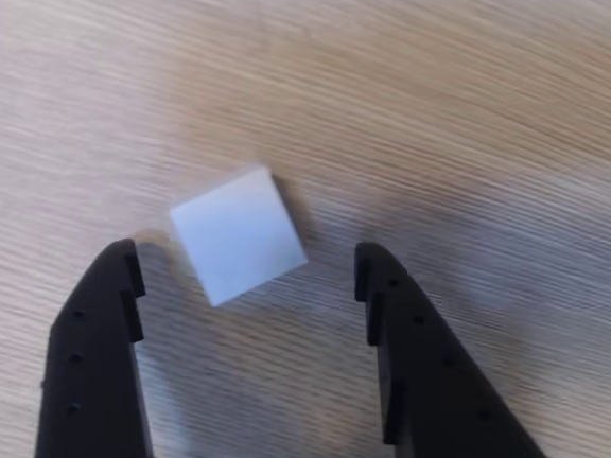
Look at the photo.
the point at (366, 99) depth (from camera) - 0.14 m
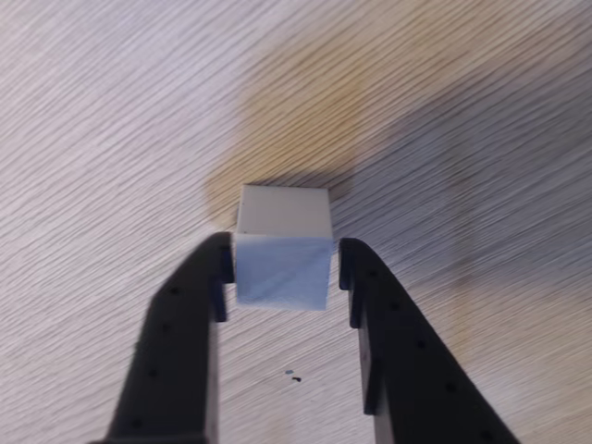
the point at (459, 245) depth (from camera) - 0.15 m
